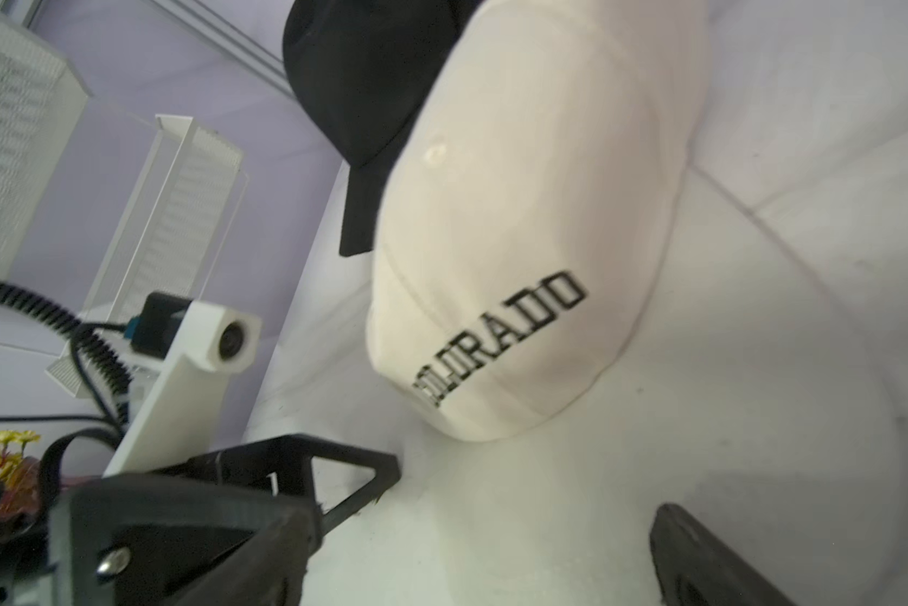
lateral correction for the black cap located at 365,50: left
end effector approach distance the black cap located at 365,50: 237mm
Image vertical correction to aim the jaws at the black cap located at 365,50: up
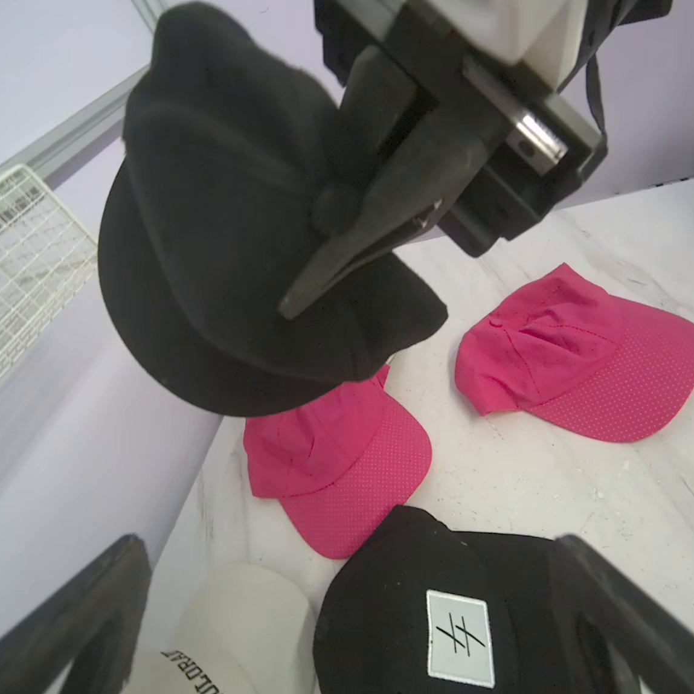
lateral correction for the black cap located at 240,145: left
end effector approach distance the white tag located at 457,616: 117mm
Image vertical correction to aim the jaws at the black cap located at 240,145: up
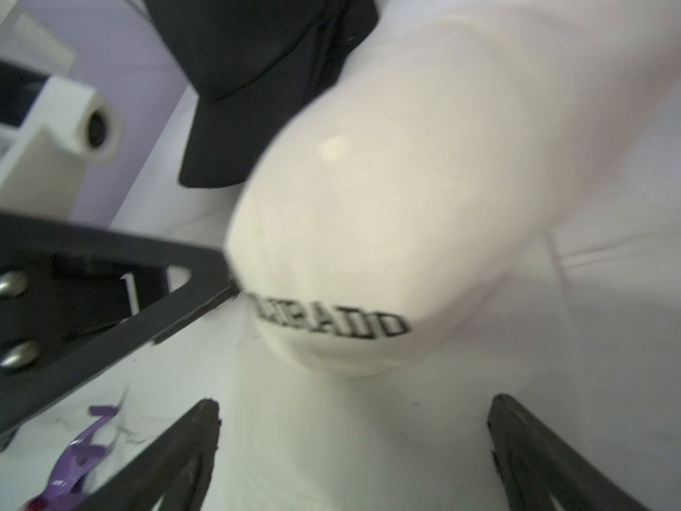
lateral correction for the black cap located at 260,54: left
end effector approach distance the black cap located at 260,54: 196mm
Image vertical correction to aim the jaws at the black cap located at 260,54: up
